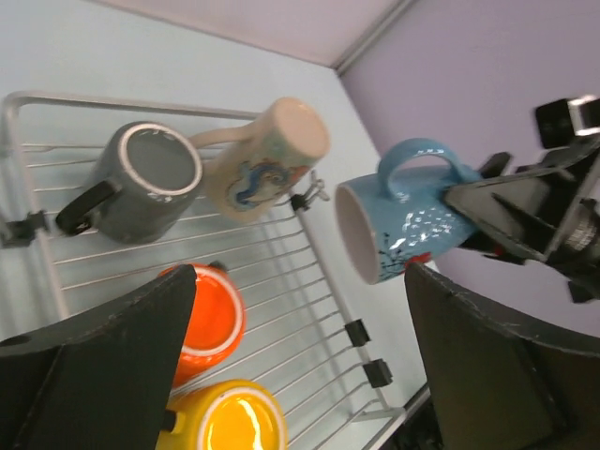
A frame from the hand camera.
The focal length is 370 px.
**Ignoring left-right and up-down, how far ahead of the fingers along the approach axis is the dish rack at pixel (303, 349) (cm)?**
10.0 centimetres

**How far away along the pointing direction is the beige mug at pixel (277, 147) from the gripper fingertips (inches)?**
8.1 inches

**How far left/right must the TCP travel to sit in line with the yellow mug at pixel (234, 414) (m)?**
0.047 metres left

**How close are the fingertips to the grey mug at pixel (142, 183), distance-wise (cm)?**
19.6 centimetres

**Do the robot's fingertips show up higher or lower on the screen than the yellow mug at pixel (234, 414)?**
higher

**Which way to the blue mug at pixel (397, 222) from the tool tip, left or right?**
right

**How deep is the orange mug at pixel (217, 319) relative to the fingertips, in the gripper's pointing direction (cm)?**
4.6 centimetres

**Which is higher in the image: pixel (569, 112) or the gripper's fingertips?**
pixel (569, 112)

